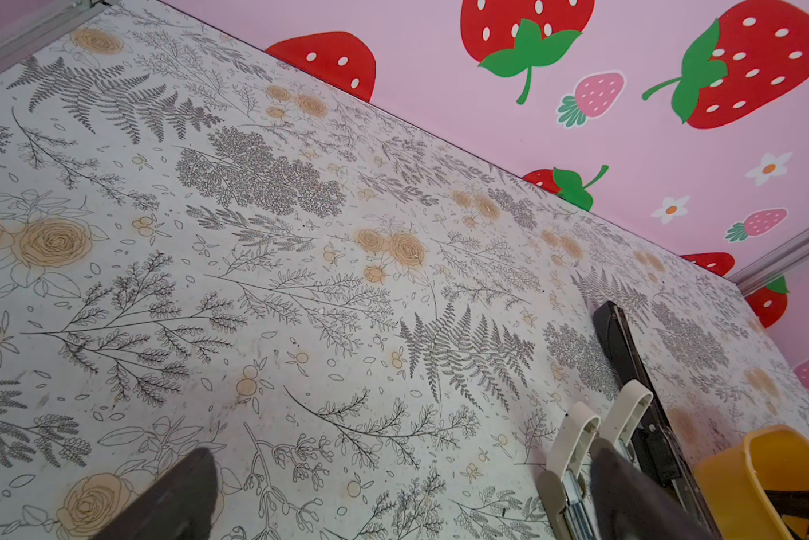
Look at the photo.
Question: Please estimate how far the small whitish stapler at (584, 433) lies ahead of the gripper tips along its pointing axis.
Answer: 13.8 cm more.

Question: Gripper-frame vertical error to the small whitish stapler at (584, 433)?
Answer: The gripper should go 16.0 cm down.

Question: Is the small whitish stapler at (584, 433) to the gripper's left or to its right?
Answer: Hmm, right.

